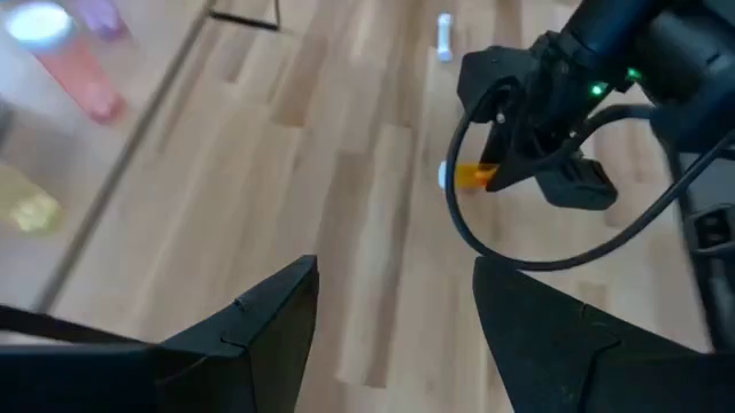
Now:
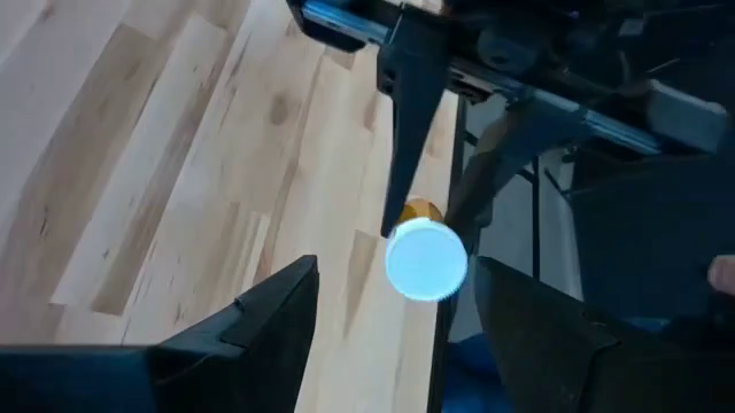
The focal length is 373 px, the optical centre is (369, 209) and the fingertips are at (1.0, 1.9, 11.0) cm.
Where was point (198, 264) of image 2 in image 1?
[435, 338]
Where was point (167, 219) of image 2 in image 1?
[402, 299]
